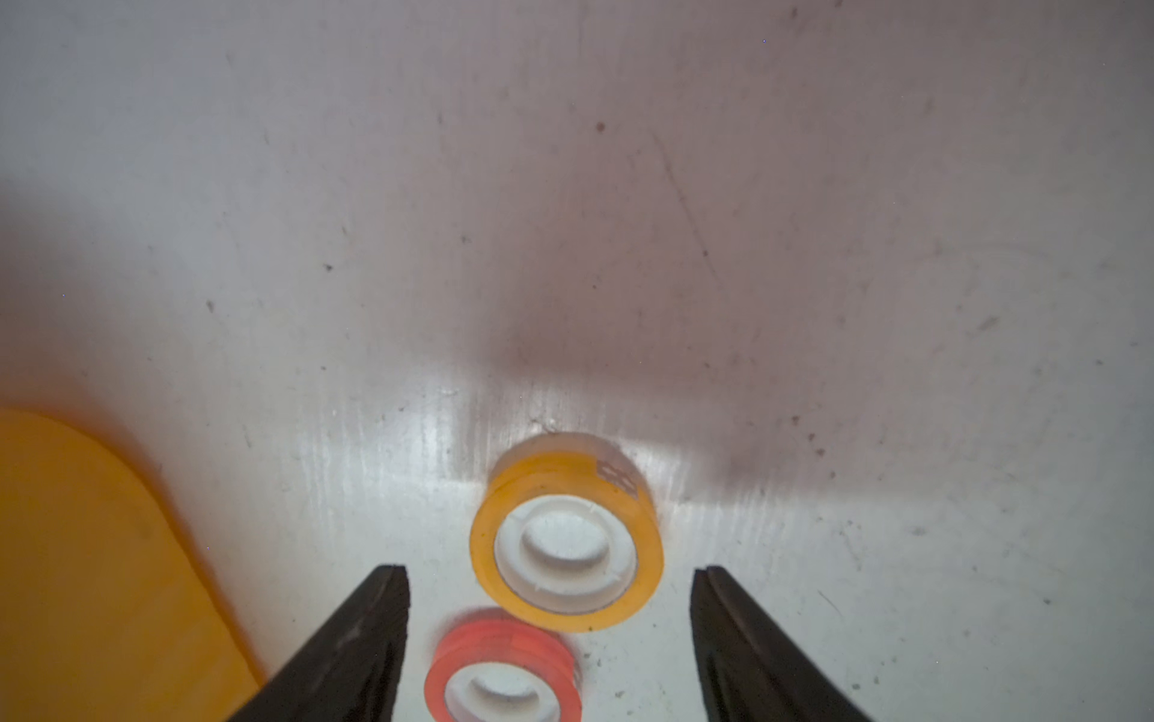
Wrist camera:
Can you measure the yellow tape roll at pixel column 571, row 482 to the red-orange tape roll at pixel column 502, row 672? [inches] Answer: approx 3.3 in
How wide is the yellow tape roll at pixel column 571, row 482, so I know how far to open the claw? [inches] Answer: About 2.1 in across.
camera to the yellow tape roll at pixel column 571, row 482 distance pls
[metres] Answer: Roughly 0.105 m from the viewpoint.
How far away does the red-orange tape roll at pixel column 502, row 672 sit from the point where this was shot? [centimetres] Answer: Roughly 14.1 cm.
